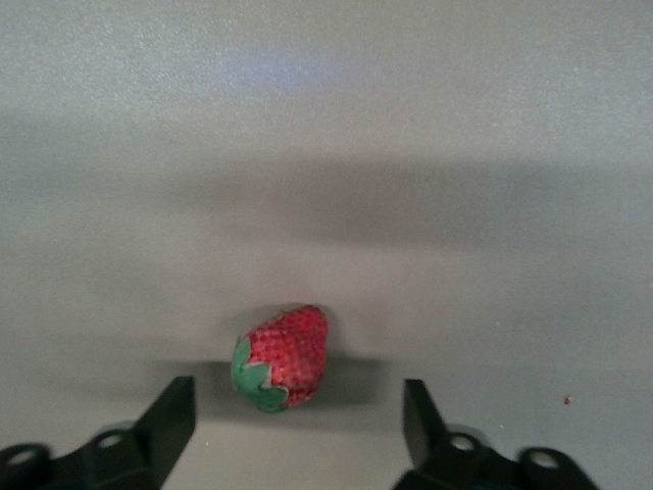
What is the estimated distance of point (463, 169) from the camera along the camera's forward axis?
0.140 m

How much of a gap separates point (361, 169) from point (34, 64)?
0.113 m

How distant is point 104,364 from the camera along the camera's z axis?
159mm

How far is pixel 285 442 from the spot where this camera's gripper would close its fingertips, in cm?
2.9

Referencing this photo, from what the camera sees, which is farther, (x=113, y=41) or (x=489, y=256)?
(x=489, y=256)

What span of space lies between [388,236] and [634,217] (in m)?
0.093

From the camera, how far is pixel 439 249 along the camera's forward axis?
0.488 feet

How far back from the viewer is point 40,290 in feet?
0.490

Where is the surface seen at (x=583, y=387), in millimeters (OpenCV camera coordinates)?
(109, 60, 168)

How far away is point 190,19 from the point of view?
12.5 cm

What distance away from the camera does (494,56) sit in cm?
13.0

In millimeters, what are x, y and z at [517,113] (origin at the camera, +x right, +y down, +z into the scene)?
(65, -46, 135)

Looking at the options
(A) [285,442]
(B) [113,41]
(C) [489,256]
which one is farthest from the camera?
(A) [285,442]

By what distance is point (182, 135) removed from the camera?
0.135 metres

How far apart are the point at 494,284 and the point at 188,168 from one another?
4.81 inches

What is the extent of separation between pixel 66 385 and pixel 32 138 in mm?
99

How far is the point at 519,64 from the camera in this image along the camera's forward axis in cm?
13.1

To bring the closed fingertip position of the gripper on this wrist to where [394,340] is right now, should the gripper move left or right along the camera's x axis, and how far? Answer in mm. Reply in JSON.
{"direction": "right", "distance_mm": 37}

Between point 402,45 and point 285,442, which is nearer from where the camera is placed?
point 402,45

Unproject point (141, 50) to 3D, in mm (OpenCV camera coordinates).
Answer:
(-61, -64, 127)

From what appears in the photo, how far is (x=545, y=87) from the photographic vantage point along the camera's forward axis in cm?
13.3

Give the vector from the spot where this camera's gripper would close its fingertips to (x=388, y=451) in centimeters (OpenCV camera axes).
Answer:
(3.7, 3.2, 1.1)

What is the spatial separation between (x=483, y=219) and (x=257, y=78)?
9.4 cm

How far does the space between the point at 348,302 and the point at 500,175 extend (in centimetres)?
7.3

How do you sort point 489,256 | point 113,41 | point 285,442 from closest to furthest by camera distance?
point 113,41 → point 489,256 → point 285,442

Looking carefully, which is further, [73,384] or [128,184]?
[73,384]

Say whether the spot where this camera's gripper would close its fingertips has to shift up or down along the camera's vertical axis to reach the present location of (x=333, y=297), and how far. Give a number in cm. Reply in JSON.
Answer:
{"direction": "up", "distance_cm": 4.0}
